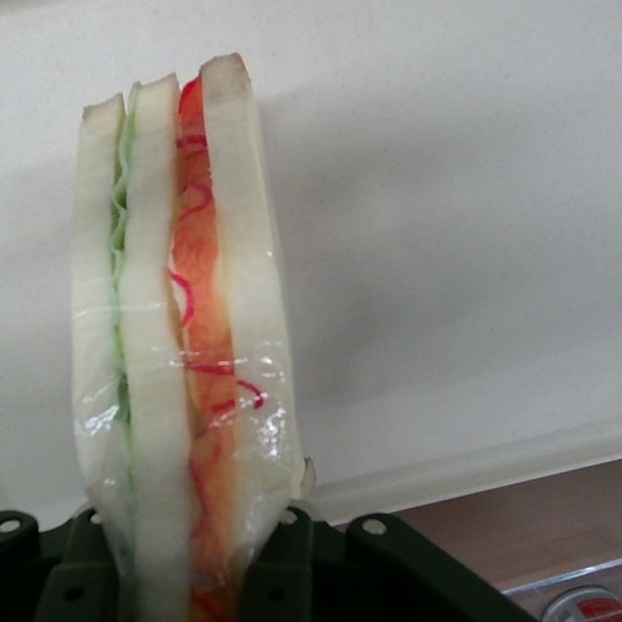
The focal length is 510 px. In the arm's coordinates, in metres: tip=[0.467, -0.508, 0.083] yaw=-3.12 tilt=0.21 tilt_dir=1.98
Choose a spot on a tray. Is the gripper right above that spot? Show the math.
Tray: at (467, 139)
Going straight down, the gripper lands at: (208, 362)
Error right in the image ≈ 0.111 m
Error up in the image ≈ 0.097 m
Image right, in the arm's axes = (cos(yaw), sin(yaw)) = (cos(-3.12), sin(-3.12)) = (-1.000, -0.022)
Image up, in the arm's axes = (-sin(yaw), cos(yaw)) = (0.022, -1.000)
Move = error right × image right + error up × image up = 0.111 × (-1.000, -0.022) + 0.097 × (0.022, -1.000) = (-0.109, -0.099) m
Target = tip + move = (0.467, -0.508) + (-0.109, -0.099) = (0.358, -0.607) m
Distance to move = √((-0.109)² + (-0.099)²) = 0.147 m
Lined up (within 0.02 m)? 0.147 ≥ 0.02, so no
